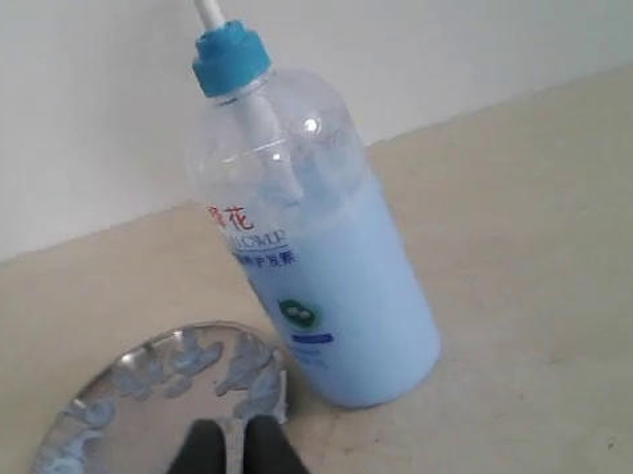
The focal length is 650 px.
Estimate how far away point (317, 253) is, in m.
0.32
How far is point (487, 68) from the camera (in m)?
0.59
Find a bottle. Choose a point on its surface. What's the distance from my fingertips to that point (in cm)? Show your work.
Where the fingertips would meet: pixel (231, 463), depth: about 12.0 cm
Bottle: pixel (282, 178), depth: about 30.8 cm
Forward = object depth - fingertip depth = 30.8 - 12.0 = 18.8 cm
Right of the fingertips: about 2.3 cm
Down from the fingertips: about -8.5 cm
Distance = sqrt(forward^2 + right^2 + down^2) = sqrt(18.8^2 + 2.3^2 + (-8.5)^2) = 20.8 cm
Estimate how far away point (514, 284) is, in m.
0.41
